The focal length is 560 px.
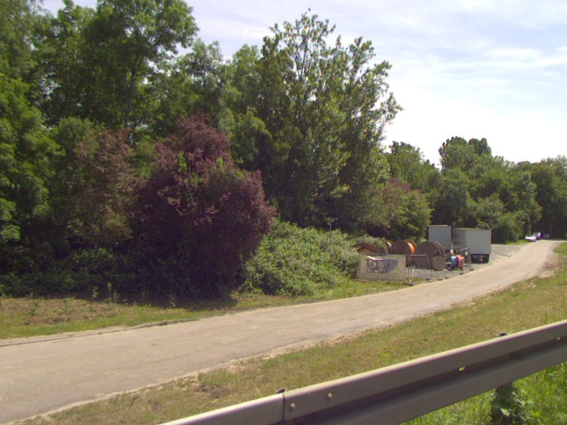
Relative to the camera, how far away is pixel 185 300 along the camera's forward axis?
26.8 metres

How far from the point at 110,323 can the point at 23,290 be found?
22.6ft

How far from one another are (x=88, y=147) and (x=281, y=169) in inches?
1011

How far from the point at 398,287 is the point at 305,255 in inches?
245

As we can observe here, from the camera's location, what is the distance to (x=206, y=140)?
28.9m

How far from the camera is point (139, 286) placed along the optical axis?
1061 inches

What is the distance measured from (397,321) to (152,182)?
506 inches

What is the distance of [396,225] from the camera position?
61769 millimetres

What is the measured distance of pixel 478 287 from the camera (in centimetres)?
3576

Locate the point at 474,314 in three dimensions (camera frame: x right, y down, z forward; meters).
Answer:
(8.61, 4.42, 25.37)

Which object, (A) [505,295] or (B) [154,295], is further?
(A) [505,295]

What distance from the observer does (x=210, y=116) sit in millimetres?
33555

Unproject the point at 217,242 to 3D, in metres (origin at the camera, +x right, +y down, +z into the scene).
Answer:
(-3.12, 1.34, 26.40)

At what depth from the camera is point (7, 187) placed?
2558 cm

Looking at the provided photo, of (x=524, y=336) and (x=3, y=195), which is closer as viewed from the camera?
(x=524, y=336)

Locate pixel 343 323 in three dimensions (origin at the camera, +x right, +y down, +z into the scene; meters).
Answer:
(2.43, 4.30, 22.49)

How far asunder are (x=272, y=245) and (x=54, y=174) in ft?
44.0

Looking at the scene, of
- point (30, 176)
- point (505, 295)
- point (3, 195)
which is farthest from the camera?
point (505, 295)

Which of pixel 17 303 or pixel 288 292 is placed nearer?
pixel 17 303

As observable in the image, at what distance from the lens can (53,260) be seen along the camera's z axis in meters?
27.1

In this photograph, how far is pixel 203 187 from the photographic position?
26894 mm

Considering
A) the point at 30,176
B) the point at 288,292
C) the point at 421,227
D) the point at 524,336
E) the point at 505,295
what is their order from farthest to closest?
the point at 421,227
the point at 505,295
the point at 288,292
the point at 30,176
the point at 524,336

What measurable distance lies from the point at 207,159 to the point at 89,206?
235 inches
